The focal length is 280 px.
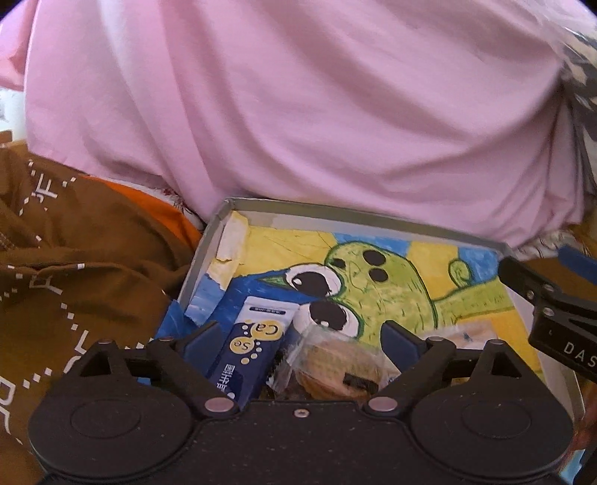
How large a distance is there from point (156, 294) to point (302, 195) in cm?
17.1

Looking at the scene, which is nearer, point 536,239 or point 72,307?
point 72,307

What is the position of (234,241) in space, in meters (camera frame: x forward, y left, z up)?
(0.266, 0.065, 0.015)

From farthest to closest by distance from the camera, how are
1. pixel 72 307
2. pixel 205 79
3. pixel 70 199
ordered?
pixel 205 79, pixel 70 199, pixel 72 307

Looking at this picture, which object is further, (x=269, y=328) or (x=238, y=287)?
(x=238, y=287)

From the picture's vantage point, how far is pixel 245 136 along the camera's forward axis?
0.246 m

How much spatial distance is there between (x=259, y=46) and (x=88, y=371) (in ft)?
0.933

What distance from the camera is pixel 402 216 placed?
0.297 meters

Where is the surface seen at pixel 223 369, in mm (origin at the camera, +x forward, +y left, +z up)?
(156, 48, -69)

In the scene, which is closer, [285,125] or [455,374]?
[455,374]

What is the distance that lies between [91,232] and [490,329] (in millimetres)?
335

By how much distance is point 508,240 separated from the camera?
32.1 cm

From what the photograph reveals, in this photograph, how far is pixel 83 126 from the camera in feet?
0.680

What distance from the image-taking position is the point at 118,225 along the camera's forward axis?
165 mm

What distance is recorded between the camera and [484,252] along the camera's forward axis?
11.97 inches

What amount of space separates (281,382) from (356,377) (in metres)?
0.045

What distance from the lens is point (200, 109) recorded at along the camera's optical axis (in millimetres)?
229

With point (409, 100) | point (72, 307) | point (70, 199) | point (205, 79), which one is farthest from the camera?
point (409, 100)

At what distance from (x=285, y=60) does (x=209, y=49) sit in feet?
0.252

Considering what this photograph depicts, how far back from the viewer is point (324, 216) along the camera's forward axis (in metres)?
0.289

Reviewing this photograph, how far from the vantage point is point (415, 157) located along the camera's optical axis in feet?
0.886

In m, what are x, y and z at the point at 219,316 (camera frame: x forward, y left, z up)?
(0.206, 0.063, -0.046)

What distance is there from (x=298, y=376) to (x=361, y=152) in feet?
0.715
